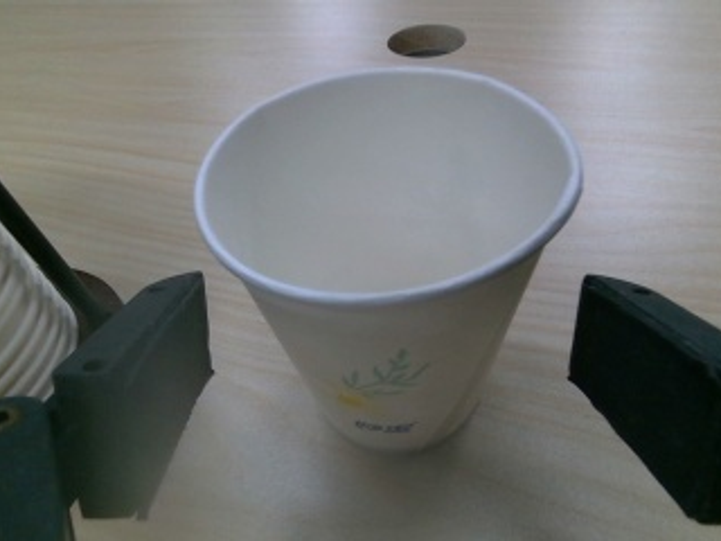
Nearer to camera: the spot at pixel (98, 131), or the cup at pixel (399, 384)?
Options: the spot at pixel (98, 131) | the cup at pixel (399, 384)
the cup at pixel (399, 384)

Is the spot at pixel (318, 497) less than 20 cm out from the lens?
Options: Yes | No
Yes

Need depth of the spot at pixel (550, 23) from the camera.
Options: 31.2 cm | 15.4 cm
31.2 cm

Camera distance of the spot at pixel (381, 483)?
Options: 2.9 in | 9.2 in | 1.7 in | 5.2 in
5.2 in

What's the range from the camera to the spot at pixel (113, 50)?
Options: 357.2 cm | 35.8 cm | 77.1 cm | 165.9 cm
35.8 cm

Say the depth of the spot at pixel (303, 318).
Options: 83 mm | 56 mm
83 mm

